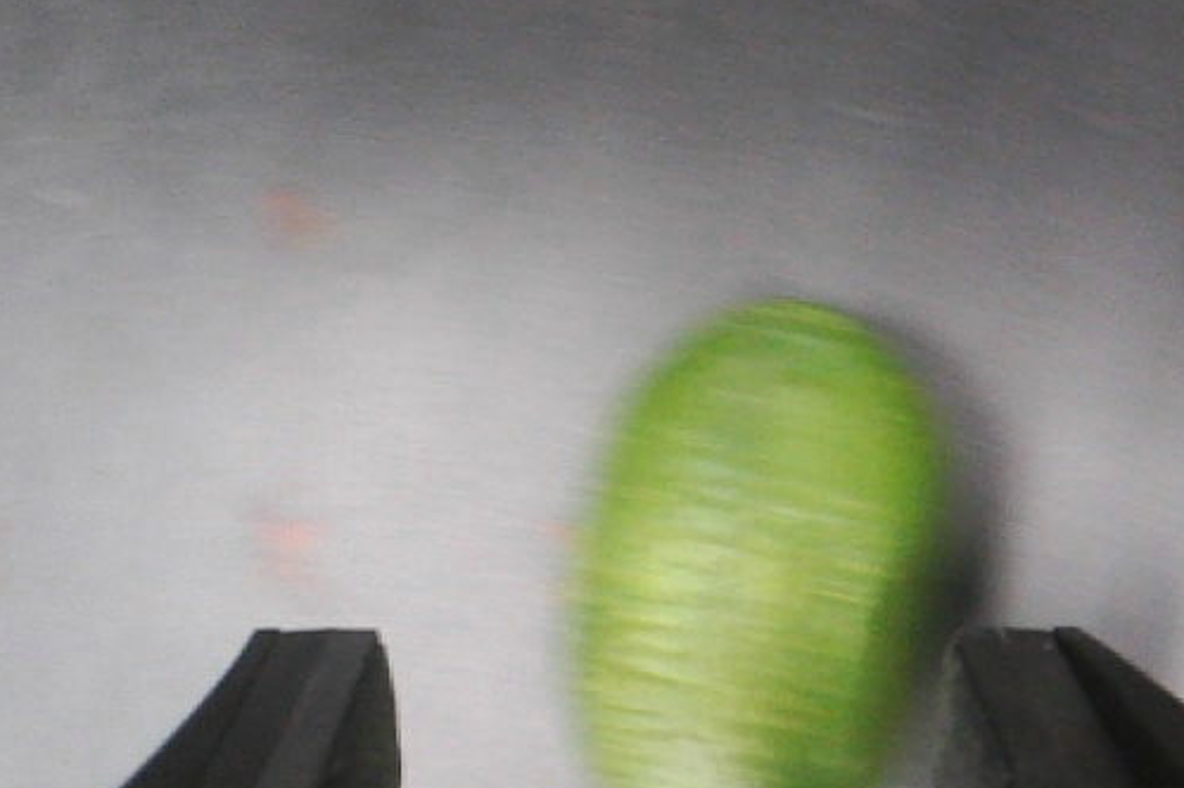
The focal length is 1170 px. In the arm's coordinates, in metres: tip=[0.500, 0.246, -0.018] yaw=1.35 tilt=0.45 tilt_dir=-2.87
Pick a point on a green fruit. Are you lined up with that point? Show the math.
Green fruit: at (762, 537)
Spot straight below the gripper: (700, 649)
Offset right in the image ≈ 0.008 m
Offset up in the image ≈ 0.014 m
Image right, in the arm's axes = (cos(yaw), sin(yaw)) = (cos(1.35), sin(1.35)) = (0.219, 0.976)
Image up, in the arm's axes = (-sin(yaw), cos(yaw)) = (-0.976, 0.219)
Move = offset right × image right + offset up × image up = 0.008 × (0.219, 0.976) + 0.014 × (-0.976, 0.219) = (-0.012, 0.011) m
New position = tip + move = (0.500, 0.246) + (-0.012, 0.011) = (0.488, 0.257) m
Distance to move = √((-0.012)² + 0.011²) = 0.016 m
Lined up (within 0.02 m)? 0.016 < 0.02, so yes
